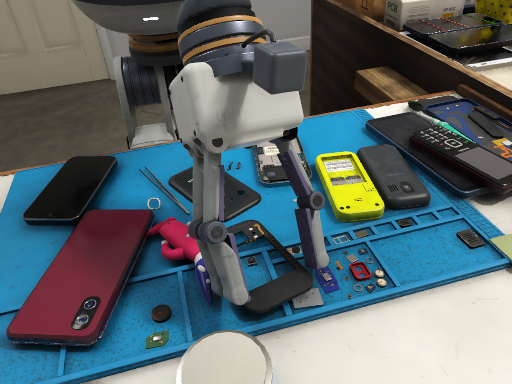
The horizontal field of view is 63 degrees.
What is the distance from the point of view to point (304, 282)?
319mm

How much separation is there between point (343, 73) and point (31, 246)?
0.78 meters

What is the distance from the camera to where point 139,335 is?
302 millimetres

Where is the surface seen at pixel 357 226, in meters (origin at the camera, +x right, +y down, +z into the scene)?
(0.092, 0.031, 0.376)

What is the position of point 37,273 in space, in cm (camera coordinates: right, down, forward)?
(-18.8, 7.0, 35.9)

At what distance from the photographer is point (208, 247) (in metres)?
0.30

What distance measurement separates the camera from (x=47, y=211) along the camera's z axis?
0.41 metres

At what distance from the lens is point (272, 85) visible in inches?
9.18

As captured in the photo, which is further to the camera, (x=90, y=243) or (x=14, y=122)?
(x=14, y=122)

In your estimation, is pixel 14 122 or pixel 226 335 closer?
pixel 226 335

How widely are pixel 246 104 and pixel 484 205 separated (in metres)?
0.26

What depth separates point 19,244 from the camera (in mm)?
390

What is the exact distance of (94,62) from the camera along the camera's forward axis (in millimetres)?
2744

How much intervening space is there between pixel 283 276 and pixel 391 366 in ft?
0.32

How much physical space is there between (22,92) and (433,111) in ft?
9.42

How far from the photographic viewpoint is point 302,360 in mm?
282

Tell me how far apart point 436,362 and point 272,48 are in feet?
0.74

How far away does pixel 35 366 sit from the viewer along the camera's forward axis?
11.32 inches

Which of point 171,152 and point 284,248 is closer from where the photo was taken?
point 284,248

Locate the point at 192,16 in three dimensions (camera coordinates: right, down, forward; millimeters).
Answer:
(-43, -118, 280)

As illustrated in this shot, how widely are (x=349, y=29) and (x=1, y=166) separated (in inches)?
71.49

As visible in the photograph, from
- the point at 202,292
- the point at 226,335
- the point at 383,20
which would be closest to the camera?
the point at 226,335

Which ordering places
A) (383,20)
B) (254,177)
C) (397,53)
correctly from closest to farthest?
1. (254,177)
2. (397,53)
3. (383,20)
